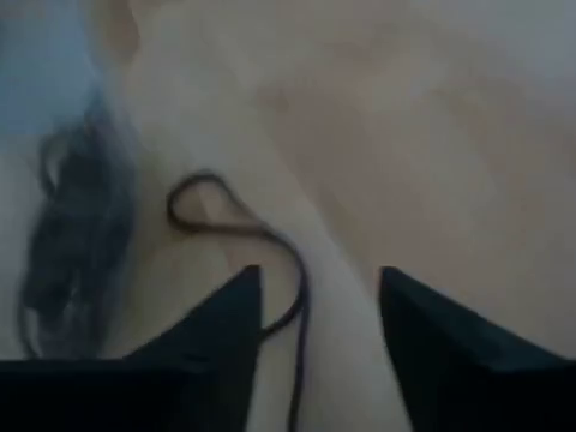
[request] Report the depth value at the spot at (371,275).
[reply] 141 mm
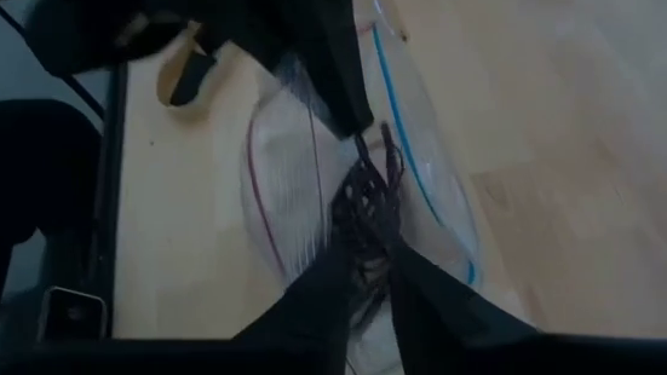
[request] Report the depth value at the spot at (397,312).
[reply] 90 mm
